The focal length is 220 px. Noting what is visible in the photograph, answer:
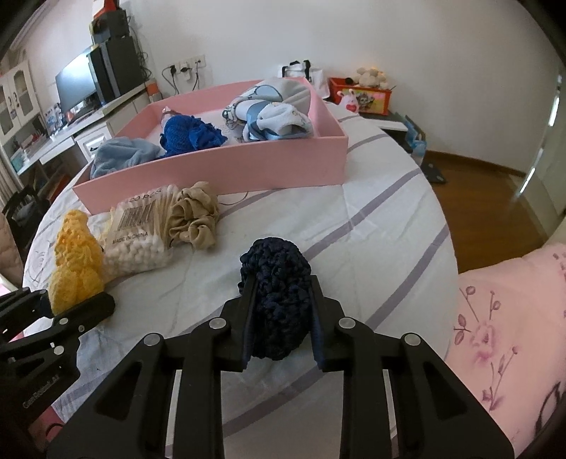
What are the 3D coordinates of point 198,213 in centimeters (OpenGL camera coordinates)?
(-5.6, 1.0, -14.0)

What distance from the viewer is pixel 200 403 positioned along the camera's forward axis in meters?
0.040

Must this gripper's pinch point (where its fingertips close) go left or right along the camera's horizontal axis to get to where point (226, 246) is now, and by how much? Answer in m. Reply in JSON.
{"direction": "left", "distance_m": 0.038}

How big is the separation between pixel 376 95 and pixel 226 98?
990 millimetres

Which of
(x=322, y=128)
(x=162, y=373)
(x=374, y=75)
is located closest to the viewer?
(x=162, y=373)

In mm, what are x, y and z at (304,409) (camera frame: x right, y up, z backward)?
(11, -88, -78)

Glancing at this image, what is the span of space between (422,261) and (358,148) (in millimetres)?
141

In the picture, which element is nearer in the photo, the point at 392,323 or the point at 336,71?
the point at 392,323

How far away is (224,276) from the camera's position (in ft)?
0.425

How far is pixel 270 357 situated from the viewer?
84mm

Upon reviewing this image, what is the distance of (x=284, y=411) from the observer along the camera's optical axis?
7.8 cm

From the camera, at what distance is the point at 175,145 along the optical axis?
19.7 centimetres

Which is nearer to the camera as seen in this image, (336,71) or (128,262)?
(128,262)

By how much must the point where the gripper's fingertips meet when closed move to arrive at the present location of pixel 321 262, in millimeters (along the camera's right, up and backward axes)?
(24, 15, -3)

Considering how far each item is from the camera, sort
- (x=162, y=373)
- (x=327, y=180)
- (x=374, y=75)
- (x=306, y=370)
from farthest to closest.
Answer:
(x=374, y=75) > (x=327, y=180) > (x=306, y=370) > (x=162, y=373)

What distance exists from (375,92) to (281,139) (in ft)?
3.693

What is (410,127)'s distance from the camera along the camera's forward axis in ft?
3.288

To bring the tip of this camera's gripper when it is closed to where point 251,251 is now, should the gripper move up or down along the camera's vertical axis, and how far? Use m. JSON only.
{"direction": "up", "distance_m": 0.024}

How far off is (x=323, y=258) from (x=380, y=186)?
0.093m

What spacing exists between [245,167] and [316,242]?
0.077 metres

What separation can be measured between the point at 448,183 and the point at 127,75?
7.236 feet

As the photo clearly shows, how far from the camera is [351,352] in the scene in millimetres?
61

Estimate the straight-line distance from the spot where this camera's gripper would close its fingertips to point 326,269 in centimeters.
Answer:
2.9

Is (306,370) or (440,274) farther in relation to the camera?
(440,274)

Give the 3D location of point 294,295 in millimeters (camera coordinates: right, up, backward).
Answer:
(6, -30, -92)

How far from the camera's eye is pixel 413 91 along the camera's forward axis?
3.334 ft

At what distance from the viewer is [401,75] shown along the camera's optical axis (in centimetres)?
95.0
